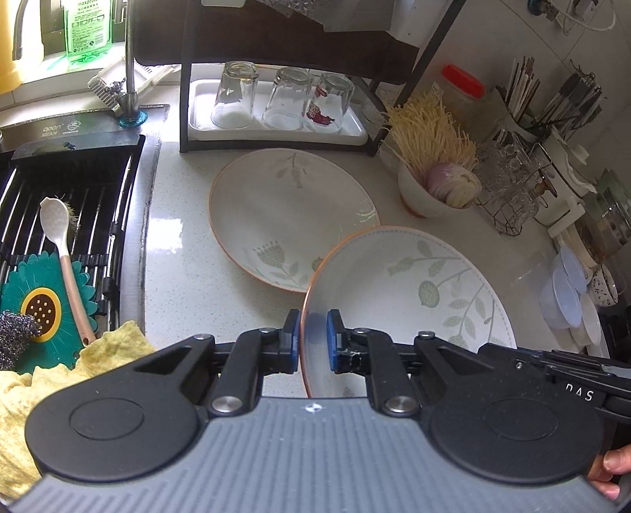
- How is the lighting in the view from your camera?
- Fairly bright, with light from the upper left
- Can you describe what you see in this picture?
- A gripper is holding the edge of a leaf-patterned plate above a pale kitchen counter, with another plate, a sink, upturned glasses, a bowl of enoki-like mushrooms and various utensils around it.
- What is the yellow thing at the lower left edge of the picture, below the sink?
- It is a crumpled yellow cloth.
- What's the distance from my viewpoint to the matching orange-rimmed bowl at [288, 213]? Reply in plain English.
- Around 33.5 cm.
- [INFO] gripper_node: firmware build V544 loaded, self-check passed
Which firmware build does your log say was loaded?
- Build V544
